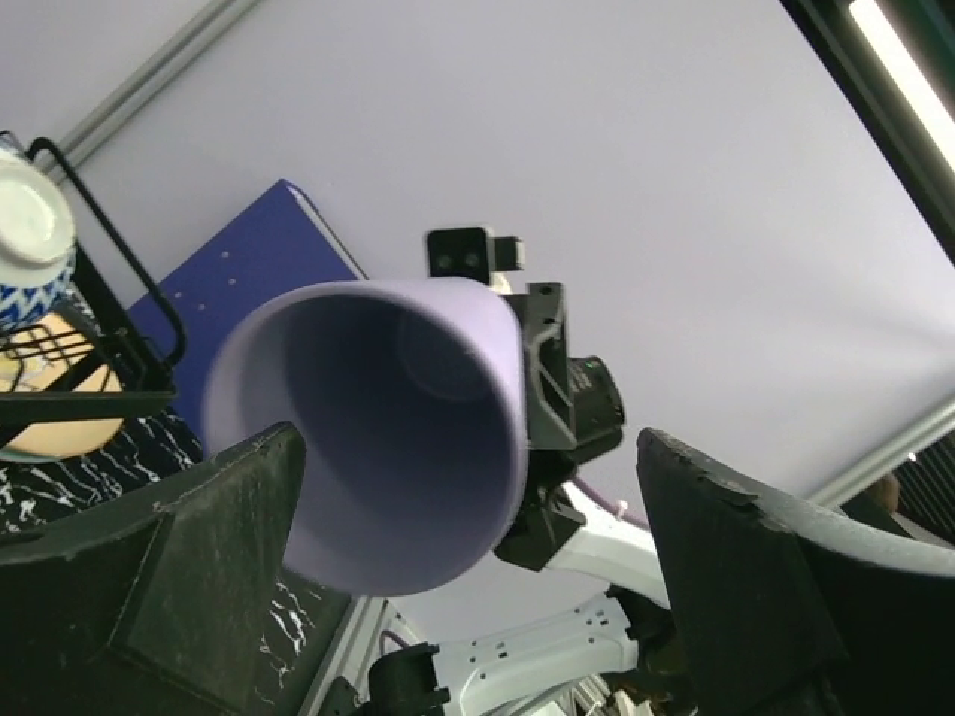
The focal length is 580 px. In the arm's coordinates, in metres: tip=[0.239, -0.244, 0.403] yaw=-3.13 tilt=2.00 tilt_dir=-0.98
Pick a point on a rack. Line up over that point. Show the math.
Rack: at (48, 406)
Going straight down, the gripper lands at: (472, 438)
Gap right in the picture ≈ -0.105 m
Gap up in the picture ≈ 0.098 m
Picture right, in the arm's axes = (cos(yaw), sin(yaw)) = (cos(-3.13), sin(-3.13)) = (-1.000, -0.012)
Picture up, in the arm's axes = (-sin(yaw), cos(yaw)) = (0.012, -1.000)
Move = gap right × picture right + gap up × picture up = -0.105 × (-1.000, -0.012) + 0.098 × (0.012, -1.000) = (0.106, -0.097) m
Goal = tip + move = (0.239, -0.244) + (0.106, -0.097) = (0.345, -0.341) m
Length of the move = √(0.106² + (-0.097)²) = 0.144 m
Lined up before moving (within 0.02 m)? 0.144 ≥ 0.02, so no
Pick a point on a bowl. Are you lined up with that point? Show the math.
Bowl: at (38, 227)
Going straight down, the gripper lands at: (472, 438)
Gap right in the picture ≈ -0.181 m
Gap up in the picture ≈ 0.137 m
Picture right, in the arm's axes = (cos(yaw), sin(yaw)) = (cos(-3.13), sin(-3.13)) = (-1.000, -0.012)
Picture up, in the arm's axes = (-sin(yaw), cos(yaw)) = (0.012, -1.000)
Move = gap right × picture right + gap up × picture up = -0.181 × (-1.000, -0.012) + 0.137 × (0.012, -1.000) = (0.183, -0.135) m
Goal = tip + move = (0.239, -0.244) + (0.183, -0.135) = (0.422, -0.379) m
Length of the move = √(0.183² + (-0.135)²) = 0.227 m
Lined up (within 0.02 m)? 0.227 ≥ 0.02, so no
